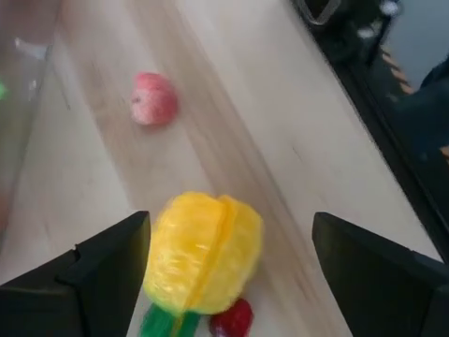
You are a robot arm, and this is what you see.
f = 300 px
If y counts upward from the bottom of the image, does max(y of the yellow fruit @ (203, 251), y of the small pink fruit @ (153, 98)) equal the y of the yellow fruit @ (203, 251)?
No

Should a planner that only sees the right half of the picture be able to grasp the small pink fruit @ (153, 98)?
No

